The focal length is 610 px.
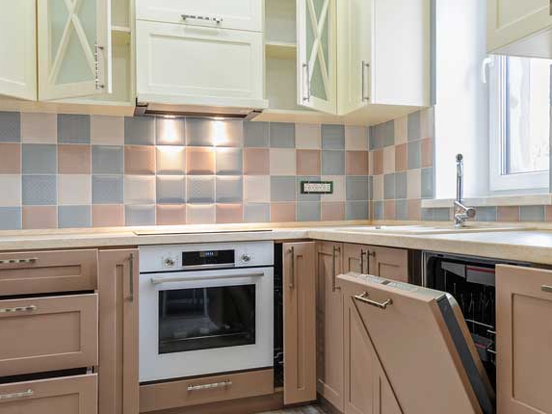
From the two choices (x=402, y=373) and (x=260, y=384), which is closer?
(x=402, y=373)

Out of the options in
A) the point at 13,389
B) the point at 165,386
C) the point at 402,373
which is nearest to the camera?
the point at 402,373

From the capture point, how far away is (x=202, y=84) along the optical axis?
3.00 m

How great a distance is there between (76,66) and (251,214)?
1.11 metres

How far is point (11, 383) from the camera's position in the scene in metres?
2.32

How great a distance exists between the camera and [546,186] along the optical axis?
2.35 m

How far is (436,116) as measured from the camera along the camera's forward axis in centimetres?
281

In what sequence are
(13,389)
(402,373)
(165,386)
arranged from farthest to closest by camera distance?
(165,386), (13,389), (402,373)

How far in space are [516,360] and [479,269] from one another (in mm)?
398

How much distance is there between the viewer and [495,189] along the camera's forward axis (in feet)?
8.90

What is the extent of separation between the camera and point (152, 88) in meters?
2.92

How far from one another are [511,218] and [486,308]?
0.75m

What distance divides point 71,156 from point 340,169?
1.40m

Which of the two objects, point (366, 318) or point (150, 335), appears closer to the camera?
point (366, 318)

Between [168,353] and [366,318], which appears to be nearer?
[366,318]

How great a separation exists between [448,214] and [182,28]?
151 centimetres

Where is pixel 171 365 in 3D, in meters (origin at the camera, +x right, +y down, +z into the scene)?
(-0.42, 0.67, 2.68)

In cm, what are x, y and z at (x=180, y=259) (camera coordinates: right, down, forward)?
(-39, 23, 270)

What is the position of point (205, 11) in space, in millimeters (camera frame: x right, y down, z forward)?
(-310, -924, 3004)

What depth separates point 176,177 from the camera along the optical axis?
328cm

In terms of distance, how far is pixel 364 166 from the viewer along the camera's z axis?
3.58m

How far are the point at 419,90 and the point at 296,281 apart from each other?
1088mm

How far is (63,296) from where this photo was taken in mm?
2420
